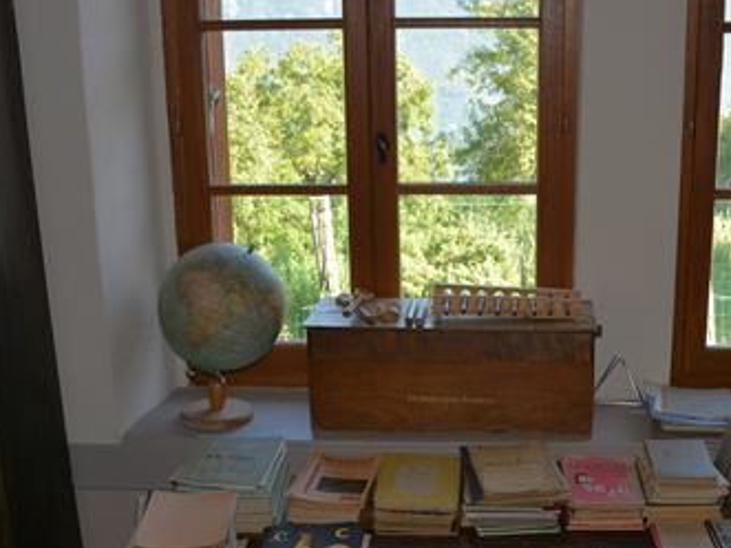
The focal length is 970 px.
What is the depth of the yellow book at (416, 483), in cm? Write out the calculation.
Edges: (375, 483), (460, 483)
Physical size ≈ 18.8 cm
Apparent size = 460 - 375 = 85 px
Depth = focal length * physical size / apparent size = 970 * 18.8 / 85 = 214.5 cm
